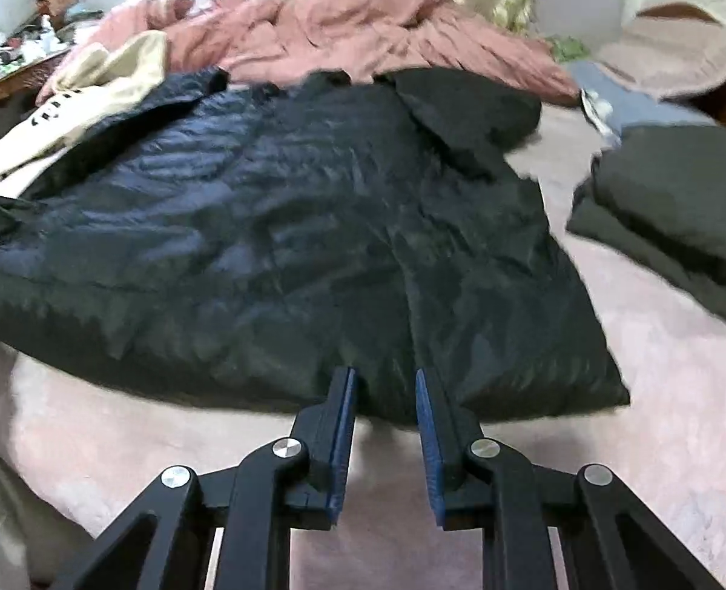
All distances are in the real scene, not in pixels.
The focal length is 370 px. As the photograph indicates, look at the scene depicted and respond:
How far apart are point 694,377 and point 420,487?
0.606 ft

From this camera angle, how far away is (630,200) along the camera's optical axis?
0.23m

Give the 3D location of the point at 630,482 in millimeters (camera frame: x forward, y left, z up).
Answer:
(124, -122, -90)

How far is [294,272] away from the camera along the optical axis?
0.605 ft

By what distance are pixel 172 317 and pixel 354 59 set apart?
62.9cm

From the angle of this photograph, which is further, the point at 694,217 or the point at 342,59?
the point at 342,59

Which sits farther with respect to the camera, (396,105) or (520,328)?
(396,105)

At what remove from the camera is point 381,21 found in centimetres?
69.2

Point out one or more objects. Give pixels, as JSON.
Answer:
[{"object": "bed", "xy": [720, 418]}]

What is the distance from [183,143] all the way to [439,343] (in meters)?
0.41

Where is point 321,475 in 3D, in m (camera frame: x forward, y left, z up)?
(0.075, 0.009, -0.040)

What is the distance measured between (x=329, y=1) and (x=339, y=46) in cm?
22.3

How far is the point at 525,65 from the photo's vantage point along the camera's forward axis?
54.0 centimetres

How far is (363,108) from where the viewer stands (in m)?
0.44

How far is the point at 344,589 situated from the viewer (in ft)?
0.37

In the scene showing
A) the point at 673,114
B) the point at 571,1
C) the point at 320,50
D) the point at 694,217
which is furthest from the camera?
the point at 571,1

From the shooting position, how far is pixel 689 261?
0.703ft

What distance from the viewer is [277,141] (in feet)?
1.25
